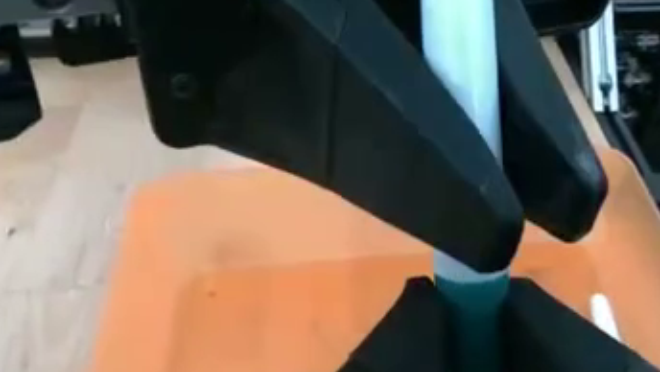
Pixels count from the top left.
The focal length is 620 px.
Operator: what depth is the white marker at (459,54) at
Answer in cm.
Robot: 8.5 centimeters
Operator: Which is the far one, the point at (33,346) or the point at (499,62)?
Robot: the point at (33,346)
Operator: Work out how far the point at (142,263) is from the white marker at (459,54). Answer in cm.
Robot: 25.4 centimeters
